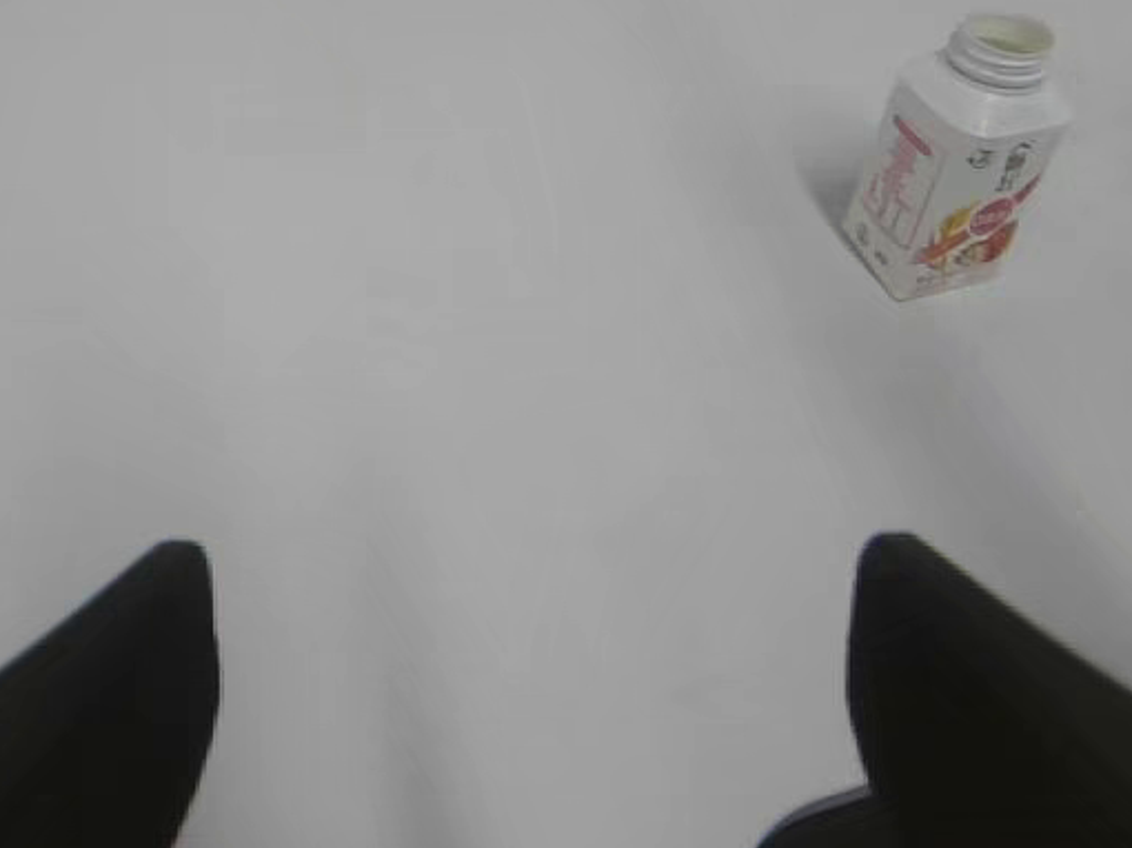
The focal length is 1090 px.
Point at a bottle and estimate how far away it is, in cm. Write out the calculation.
Location: (975, 120)
Edge pixels: (892, 294), (1024, 15)
Span in the image = sqrt((1024 - 892)^2 + (294 - 15)^2) = 309 px
Real span ≈ 12.0 cm
Depth = focal length * real span / span in the image = 1090 * 12.0 / 309 = 42.3 cm
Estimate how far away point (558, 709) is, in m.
0.340
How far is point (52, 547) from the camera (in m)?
0.372
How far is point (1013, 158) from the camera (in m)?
0.405
